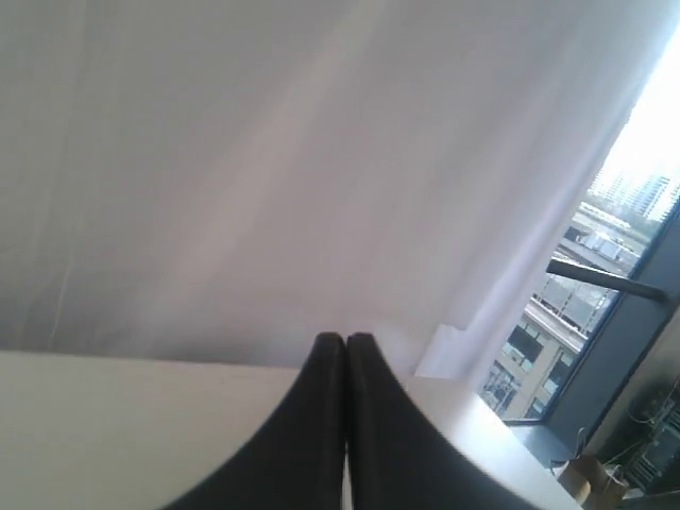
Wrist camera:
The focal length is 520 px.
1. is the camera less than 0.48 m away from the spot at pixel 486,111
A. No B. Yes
A. No
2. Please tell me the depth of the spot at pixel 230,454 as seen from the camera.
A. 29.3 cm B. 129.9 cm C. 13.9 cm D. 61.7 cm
D. 61.7 cm
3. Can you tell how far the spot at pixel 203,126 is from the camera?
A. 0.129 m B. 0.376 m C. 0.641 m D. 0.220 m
C. 0.641 m
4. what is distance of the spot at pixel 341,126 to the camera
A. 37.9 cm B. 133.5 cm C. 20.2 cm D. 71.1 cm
D. 71.1 cm
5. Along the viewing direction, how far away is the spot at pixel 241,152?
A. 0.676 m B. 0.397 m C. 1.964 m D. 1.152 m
A. 0.676 m
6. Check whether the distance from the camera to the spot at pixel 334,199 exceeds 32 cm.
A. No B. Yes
B. Yes
